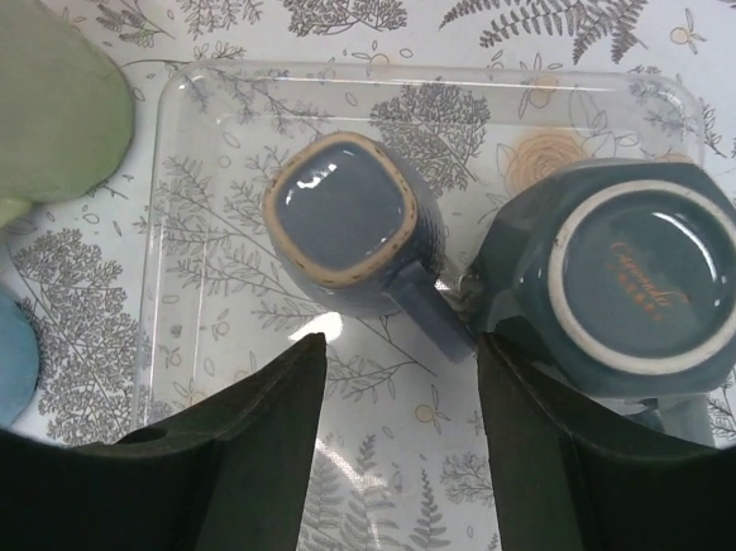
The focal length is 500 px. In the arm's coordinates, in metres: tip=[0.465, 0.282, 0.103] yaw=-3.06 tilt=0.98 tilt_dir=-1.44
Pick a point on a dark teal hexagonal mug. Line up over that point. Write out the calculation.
Dark teal hexagonal mug: pixel (639, 276)
Where the gripper would land: (414, 339)
Offset right in the image: about 0.059 m
Offset up in the image: about 0.017 m
Image right, in the arm's axes = (cos(yaw), sin(yaw)) = (cos(-3.06), sin(-3.06)) = (-0.997, -0.082)
Image up, in the arm's axes = (-sin(yaw), cos(yaw)) = (0.082, -0.997)
Move = offset right * image right + offset up * image up = 0.059 * (-0.997, -0.082) + 0.017 * (0.082, -0.997) = (-0.057, -0.022) m
New position = tip + move = (0.465, 0.282) + (-0.057, -0.022) = (0.408, 0.260) m
Length of the move = sqrt((-0.057)^2 + (-0.022)^2) = 0.061 m
Lined up to begin with (within 0.02 m)? 0.061 >= 0.02, so no
